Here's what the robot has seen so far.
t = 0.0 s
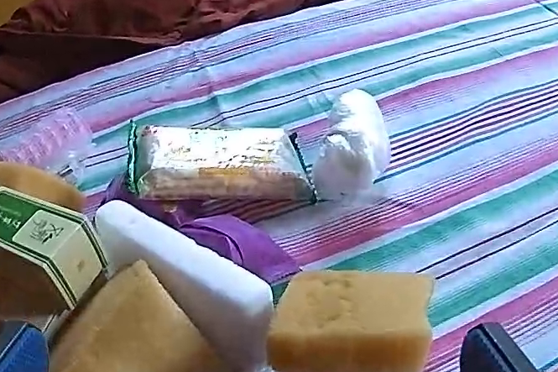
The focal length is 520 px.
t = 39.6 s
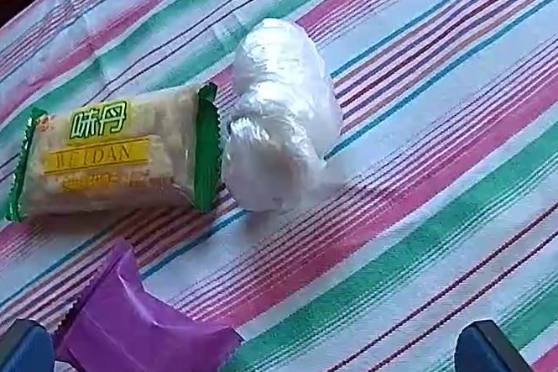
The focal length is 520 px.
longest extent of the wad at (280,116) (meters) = 0.07
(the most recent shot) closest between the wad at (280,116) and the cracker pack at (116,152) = wad
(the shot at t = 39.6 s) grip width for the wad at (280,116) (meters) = 0.04
